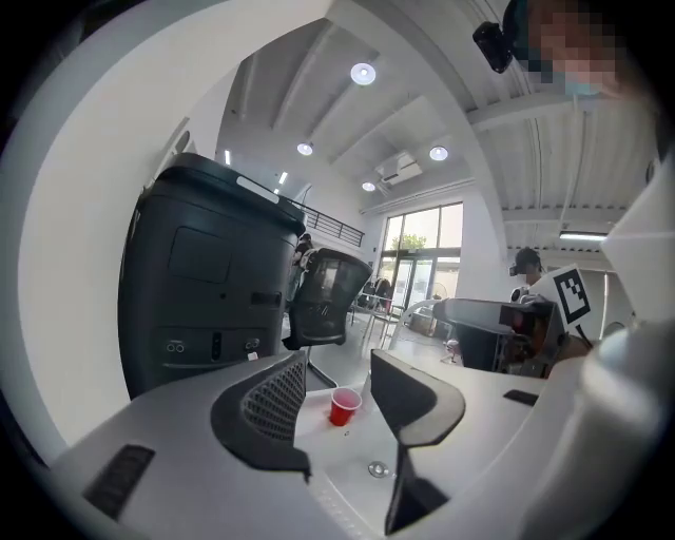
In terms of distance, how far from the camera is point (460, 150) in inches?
130.94

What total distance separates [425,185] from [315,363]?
19.845ft

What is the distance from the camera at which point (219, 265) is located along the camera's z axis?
0.374 m

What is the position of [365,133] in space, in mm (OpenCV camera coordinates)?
(897, -4414, 4090)

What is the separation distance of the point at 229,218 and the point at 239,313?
0.910ft

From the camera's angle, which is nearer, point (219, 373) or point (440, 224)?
point (219, 373)

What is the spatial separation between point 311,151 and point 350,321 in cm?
530.9

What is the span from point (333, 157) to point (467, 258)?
5.857 metres

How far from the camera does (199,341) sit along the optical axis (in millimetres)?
336

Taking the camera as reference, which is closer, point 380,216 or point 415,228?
point 415,228

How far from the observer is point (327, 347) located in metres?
2.005

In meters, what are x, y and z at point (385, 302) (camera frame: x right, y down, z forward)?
(1.580, 0.992, 5.049)

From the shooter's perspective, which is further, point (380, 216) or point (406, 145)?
point (380, 216)

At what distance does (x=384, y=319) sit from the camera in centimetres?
269.0

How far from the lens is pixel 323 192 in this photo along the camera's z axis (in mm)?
6161

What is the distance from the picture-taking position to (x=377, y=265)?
642.5cm

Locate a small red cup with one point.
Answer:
(343, 405)

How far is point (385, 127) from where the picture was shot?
361.4 centimetres
